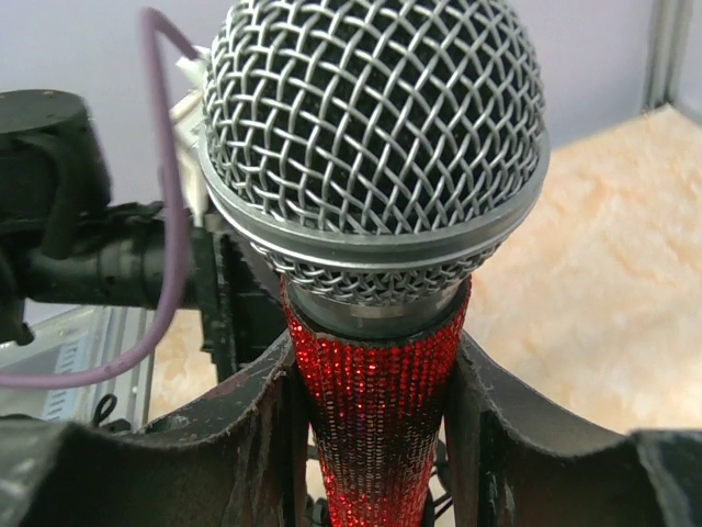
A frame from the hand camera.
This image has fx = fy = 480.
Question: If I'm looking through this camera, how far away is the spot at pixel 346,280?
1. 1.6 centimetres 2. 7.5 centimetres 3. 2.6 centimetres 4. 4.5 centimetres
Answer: 2.

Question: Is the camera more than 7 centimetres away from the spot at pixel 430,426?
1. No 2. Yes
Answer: 2.

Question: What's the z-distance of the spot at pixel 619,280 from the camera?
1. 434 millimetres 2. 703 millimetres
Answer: 1.

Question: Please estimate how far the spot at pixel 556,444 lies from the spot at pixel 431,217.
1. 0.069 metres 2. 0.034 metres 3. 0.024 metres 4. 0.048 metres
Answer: 2.

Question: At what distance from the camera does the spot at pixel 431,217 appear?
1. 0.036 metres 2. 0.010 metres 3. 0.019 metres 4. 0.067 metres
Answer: 4.

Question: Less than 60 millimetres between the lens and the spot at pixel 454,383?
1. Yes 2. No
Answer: 2.

